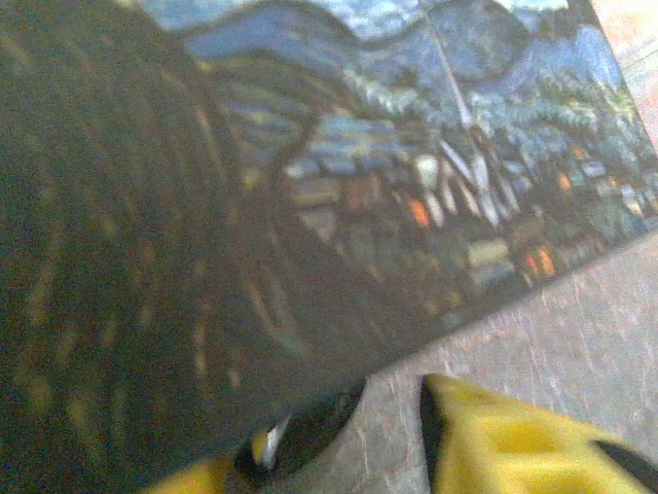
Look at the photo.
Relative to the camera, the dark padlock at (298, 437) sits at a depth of 10.0 cm.
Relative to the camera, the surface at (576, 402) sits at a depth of 17.8 cm.
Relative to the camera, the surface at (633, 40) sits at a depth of 40.8 cm.
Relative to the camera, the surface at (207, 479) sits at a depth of 5.8 cm.
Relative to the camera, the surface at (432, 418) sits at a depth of 7.3 cm.
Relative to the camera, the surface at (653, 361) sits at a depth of 23.0 cm.
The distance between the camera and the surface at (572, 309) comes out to 19.9 cm.
